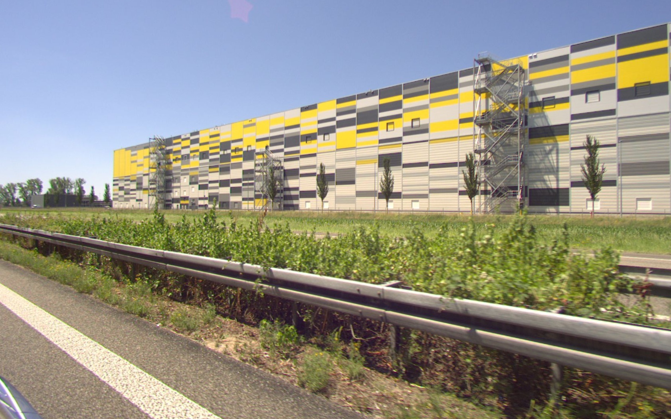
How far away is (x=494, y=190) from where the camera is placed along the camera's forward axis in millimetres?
71110

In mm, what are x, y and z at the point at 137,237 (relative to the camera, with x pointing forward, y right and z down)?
(7138, -3584, 485)

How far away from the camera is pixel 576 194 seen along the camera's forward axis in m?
66.6

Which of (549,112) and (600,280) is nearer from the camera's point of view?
(600,280)

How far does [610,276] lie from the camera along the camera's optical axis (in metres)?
3.26

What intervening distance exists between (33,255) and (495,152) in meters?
75.4

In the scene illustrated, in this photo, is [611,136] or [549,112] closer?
[611,136]

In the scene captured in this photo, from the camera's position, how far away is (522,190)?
71.8m

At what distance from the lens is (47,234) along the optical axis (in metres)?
10.4

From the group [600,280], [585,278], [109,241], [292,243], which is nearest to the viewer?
[585,278]

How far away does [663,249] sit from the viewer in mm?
18851

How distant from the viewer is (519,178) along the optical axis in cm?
7223

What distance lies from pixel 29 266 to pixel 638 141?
247 feet

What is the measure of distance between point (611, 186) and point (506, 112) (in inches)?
820

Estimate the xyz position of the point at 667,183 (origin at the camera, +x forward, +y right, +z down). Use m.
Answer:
(59.31, 48.43, -3.68)

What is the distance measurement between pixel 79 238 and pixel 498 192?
75045 mm

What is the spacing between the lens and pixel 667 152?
59229 millimetres

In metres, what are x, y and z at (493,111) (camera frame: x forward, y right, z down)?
(71.29, 28.27, -16.98)

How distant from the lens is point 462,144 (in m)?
78.8

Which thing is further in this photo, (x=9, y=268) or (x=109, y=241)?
(x=9, y=268)

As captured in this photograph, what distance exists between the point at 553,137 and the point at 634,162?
1207 centimetres

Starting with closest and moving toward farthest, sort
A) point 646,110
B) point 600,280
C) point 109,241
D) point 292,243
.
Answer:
point 600,280 < point 292,243 < point 109,241 < point 646,110

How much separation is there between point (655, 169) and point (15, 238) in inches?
2957
